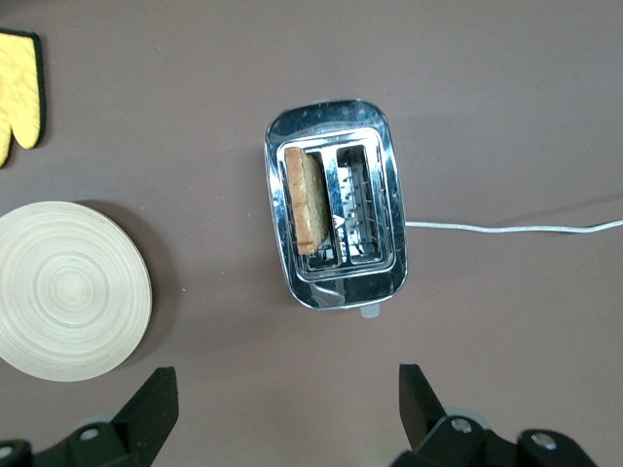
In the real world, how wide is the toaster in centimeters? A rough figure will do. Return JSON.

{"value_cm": 15}

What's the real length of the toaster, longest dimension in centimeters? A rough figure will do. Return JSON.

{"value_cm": 25}

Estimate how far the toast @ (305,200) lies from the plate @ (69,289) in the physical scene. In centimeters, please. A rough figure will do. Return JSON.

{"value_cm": 51}

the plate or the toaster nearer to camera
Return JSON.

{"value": "toaster"}

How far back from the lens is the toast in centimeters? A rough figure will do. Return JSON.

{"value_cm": 36}

